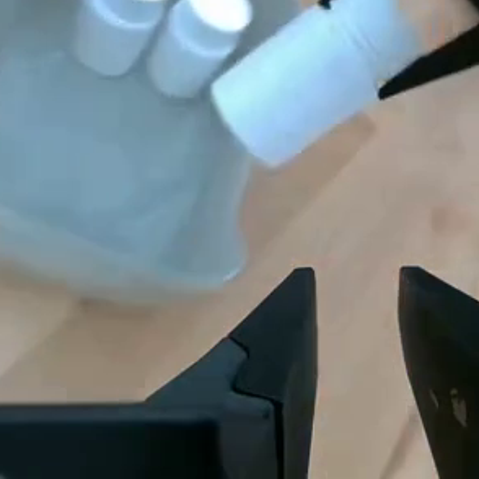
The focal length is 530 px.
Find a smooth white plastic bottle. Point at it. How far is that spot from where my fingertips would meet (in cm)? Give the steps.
Where the fingertips would meet: at (354, 283), depth: about 11.0 cm
Smooth white plastic bottle: at (303, 82), depth: about 17.5 cm
Forward = object depth - fingertip depth = 17.5 - 11.0 = 6.5 cm
Right of the fingertips: about -1.1 cm
Down from the fingertips: about -5.5 cm
Distance = sqrt(forward^2 + right^2 + down^2) = sqrt(6.5^2 + (-1.1)^2 + (-5.5)^2) = 8.6 cm
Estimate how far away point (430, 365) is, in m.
0.085
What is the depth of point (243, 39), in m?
0.317
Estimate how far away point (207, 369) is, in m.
0.065
